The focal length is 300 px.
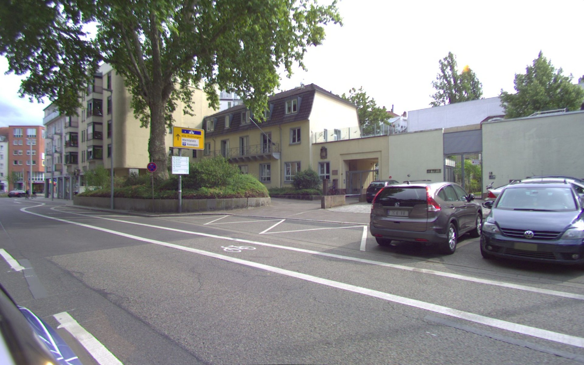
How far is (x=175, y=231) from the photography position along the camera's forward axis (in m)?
11.5

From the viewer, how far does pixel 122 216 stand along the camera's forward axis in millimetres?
19647

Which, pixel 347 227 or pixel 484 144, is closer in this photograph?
pixel 347 227

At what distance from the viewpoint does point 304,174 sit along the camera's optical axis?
1035 inches

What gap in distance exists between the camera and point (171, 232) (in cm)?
1114

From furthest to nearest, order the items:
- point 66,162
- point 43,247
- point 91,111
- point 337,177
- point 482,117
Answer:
point 482,117 > point 66,162 > point 91,111 > point 337,177 > point 43,247

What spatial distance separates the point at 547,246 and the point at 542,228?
1.02 feet

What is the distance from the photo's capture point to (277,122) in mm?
31230

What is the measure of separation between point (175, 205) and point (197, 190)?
5.95 ft

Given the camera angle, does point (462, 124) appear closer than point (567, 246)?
No

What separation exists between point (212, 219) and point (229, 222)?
1.72 meters

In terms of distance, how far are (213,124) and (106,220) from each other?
79.5 feet

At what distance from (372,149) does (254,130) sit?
13.6 m

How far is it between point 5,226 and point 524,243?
1847 cm

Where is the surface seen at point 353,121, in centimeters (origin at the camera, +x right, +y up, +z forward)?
(776, 677, 3547)

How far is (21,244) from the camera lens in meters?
8.50

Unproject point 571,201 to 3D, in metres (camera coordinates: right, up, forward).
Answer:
(6.85, -0.46, 7.31)

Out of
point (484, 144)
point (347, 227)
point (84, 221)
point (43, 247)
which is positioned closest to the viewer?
point (43, 247)

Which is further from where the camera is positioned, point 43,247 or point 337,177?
point 337,177

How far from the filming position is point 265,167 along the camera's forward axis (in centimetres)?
3227

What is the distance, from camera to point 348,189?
27.0 metres

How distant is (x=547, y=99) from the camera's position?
25.7 m

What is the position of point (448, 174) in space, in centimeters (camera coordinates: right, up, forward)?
(1238, 51, 2327)
